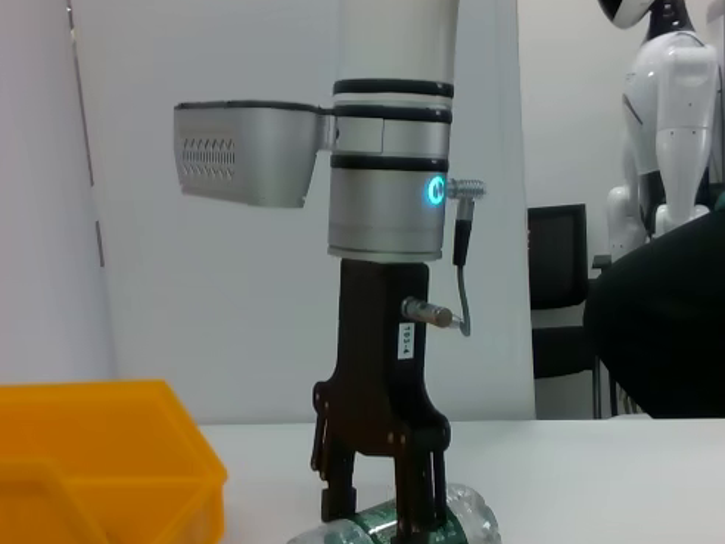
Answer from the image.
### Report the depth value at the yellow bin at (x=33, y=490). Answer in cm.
That's 40.7 cm.

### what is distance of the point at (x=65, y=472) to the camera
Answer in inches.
Its depth is about 21.4 in.

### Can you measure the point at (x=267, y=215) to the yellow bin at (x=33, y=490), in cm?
Somewhere around 43.4 cm.

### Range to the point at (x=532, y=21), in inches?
The depth is 105.8 in.

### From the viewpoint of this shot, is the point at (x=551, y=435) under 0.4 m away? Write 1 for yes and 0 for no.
0

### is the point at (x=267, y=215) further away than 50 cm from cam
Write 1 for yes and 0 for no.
1

